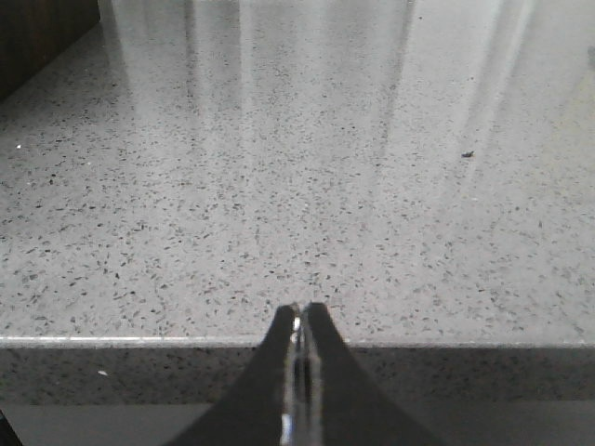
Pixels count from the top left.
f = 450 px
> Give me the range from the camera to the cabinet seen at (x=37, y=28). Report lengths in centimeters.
33.0
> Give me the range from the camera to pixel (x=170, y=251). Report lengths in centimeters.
19.7
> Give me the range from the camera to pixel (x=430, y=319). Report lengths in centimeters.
17.6
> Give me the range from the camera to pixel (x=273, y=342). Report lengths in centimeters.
9.2
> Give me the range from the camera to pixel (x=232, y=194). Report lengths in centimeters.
23.3
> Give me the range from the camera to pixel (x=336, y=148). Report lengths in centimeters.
27.8
